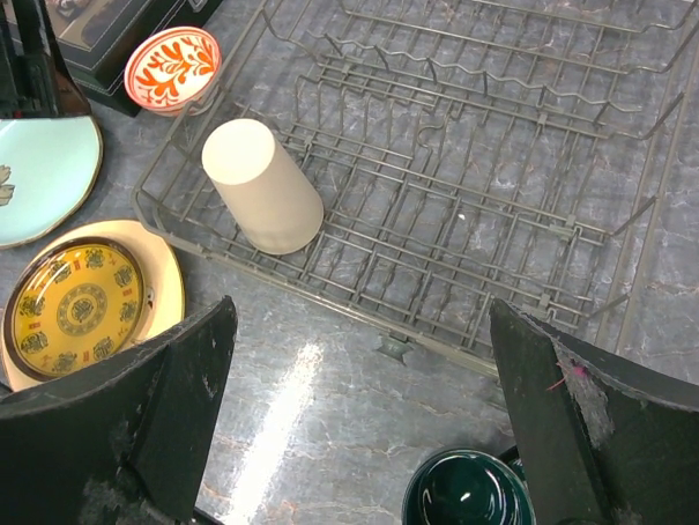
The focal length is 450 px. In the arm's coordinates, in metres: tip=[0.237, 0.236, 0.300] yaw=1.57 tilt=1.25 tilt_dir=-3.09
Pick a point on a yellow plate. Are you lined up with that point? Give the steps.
Yellow plate: pixel (73, 311)
Going straight down, the gripper lands at: (412, 387)
Error right in the picture ≈ -0.349 m
Error up in the picture ≈ 0.080 m
Picture right, in the arm's axes = (cos(yaw), sin(yaw)) = (cos(1.57), sin(1.57)) = (0.001, 1.000)
Picture up, in the arm's axes = (-sin(yaw), cos(yaw)) = (-1.000, 0.001)
Move = error right * picture right + error up * picture up = -0.349 * (0.001, 1.000) + 0.080 * (-1.000, 0.001) = (-0.080, -0.349) m
Target = tip + move = (0.237, 0.236) + (-0.080, -0.349) = (0.157, -0.113) m
Distance to move = sqrt((-0.080)^2 + (-0.349)^2) = 0.358 m
Lined up (within 0.02 m)? 0.358 >= 0.02, so no
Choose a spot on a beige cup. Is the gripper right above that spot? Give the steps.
Beige cup: pixel (270, 198)
Going straight down, the gripper lands at: (412, 387)
Error right in the picture ≈ -0.104 m
Error up in the picture ≈ 0.143 m
Picture right, in the arm's axes = (cos(yaw), sin(yaw)) = (cos(1.57), sin(1.57)) = (0.001, 1.000)
Picture up, in the arm's axes = (-sin(yaw), cos(yaw)) = (-1.000, 0.001)
Move = error right * picture right + error up * picture up = -0.104 * (0.001, 1.000) + 0.143 * (-1.000, 0.001) = (-0.143, -0.104) m
Target = tip + move = (0.237, 0.236) + (-0.143, -0.104) = (0.094, 0.132) m
Distance to move = sqrt((-0.143)^2 + (-0.104)^2) = 0.177 m
Lined up (within 0.02 m)? 0.177 >= 0.02, so no
